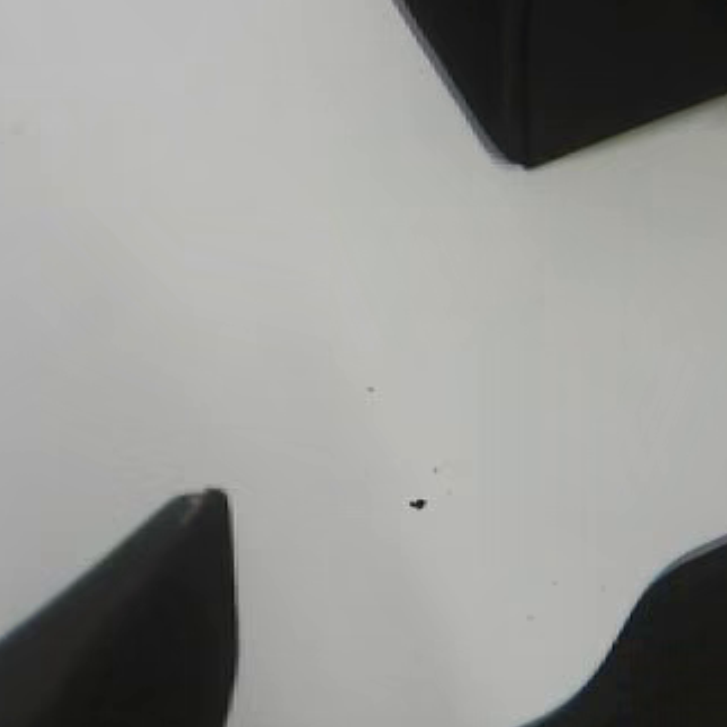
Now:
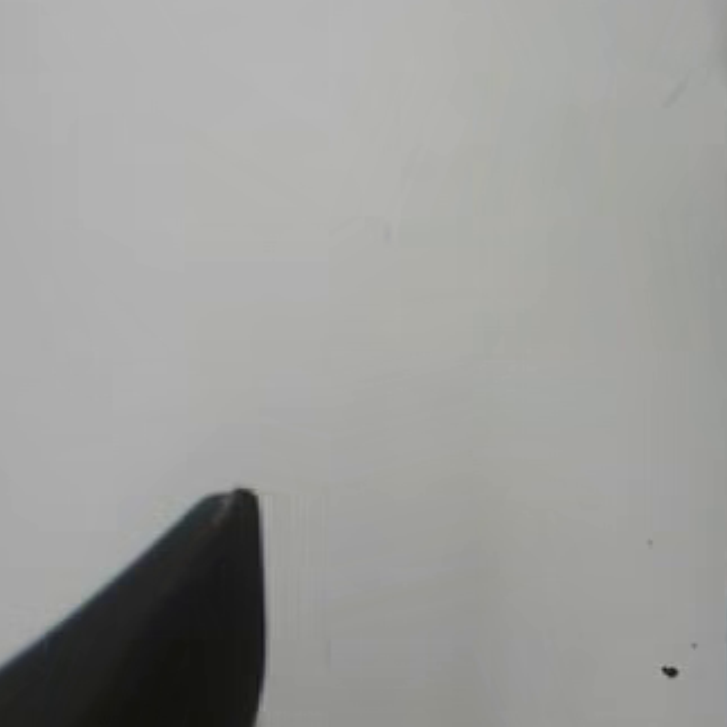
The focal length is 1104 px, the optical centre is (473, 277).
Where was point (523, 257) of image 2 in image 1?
[152, 118]
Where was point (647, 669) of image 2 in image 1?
[394, 505]
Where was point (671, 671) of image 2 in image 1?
[419, 503]
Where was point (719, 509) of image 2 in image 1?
[425, 325]
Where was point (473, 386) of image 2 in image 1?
[137, 277]
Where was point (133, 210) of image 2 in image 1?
out of view
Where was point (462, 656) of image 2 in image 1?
hidden
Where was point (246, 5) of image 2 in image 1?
out of view
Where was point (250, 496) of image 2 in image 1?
on the gripper
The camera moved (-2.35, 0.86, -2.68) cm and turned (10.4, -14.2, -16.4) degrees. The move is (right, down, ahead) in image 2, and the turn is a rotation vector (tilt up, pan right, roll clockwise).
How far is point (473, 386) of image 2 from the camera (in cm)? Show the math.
Match in image 1: (137, 277)
Lens distortion: small
With the camera's turn undone = (137, 277) rotated by (-10.4, 14.2, 16.4) degrees = (401, 419)
Parallax in x = 401 - 473 = -72 px
Pixels from centre = 401 - 473 = -72 px
Depth = (focal length * move right - pixels from centre * move ahead) / parallax = (1104 * (-2.35) - (-72) * (-2.68)) / (-72) = (-2594.4 - 192.96) / (-72) = -2787.36 / (-72) = 38.7 cm
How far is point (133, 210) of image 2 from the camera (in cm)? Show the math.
Match in image 1: out of view, so can't triangulate
Depth ~ 44.9 cm
